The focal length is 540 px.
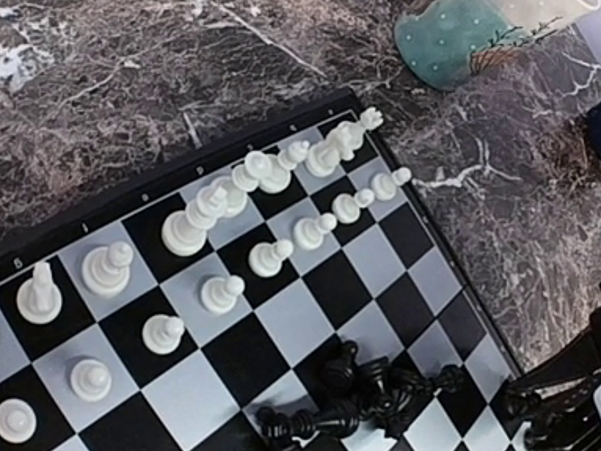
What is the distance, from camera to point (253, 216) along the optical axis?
0.842ft

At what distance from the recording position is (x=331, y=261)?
10.71 inches

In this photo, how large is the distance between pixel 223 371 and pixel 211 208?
0.07m

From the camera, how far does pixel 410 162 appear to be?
0.35 meters

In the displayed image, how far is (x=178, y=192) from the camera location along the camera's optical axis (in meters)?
0.24

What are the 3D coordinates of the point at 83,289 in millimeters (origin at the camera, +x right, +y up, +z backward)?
(-87, -25, -204)

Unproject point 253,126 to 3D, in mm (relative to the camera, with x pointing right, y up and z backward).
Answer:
(-24, 51, -275)

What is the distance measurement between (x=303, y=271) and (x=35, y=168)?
136mm

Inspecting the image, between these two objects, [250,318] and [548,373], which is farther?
[548,373]

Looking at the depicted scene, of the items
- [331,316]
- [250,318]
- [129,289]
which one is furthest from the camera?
[331,316]

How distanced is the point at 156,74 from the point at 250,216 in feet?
0.31

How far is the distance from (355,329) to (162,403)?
0.10 metres

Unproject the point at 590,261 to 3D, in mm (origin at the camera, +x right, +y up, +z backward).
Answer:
(267, -33, -446)

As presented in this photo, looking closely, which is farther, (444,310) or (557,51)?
(557,51)

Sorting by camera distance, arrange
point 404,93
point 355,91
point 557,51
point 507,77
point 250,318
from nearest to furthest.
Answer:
point 250,318 → point 355,91 → point 404,93 → point 507,77 → point 557,51

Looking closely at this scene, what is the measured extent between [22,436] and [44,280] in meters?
0.06

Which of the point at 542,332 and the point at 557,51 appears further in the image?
the point at 557,51

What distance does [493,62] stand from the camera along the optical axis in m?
0.36

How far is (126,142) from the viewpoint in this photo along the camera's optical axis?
25.4 cm

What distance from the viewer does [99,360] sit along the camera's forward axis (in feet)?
0.65

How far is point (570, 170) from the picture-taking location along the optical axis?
1.573 feet

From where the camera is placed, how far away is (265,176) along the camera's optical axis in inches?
9.25
